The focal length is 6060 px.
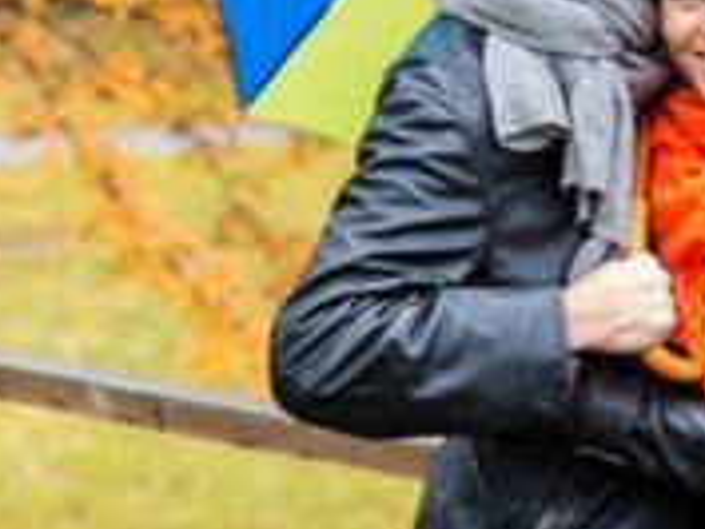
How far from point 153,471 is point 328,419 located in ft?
75.8

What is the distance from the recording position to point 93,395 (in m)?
8.31

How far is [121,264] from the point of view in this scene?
18.6m

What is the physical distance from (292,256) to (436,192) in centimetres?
1490

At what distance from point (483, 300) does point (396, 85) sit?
0.23 m

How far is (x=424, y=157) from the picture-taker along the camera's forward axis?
5.24 meters

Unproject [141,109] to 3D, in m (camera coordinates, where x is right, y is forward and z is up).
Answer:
(-0.65, 18.66, 0.48)

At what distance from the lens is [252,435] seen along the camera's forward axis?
7.87m

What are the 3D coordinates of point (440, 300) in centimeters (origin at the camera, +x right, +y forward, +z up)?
(8, 521, -3)

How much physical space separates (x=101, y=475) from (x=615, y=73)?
22949 mm

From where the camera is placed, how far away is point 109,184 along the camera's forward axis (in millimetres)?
18796

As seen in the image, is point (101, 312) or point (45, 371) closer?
point (45, 371)

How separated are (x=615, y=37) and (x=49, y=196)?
1595 inches

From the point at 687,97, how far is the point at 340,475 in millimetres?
24013

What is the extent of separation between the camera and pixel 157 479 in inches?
1108

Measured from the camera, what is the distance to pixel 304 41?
6.59 metres

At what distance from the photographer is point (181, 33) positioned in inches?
745

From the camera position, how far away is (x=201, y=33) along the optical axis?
1855 cm

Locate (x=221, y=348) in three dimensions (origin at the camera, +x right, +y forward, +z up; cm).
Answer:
(-38, 1767, -24)
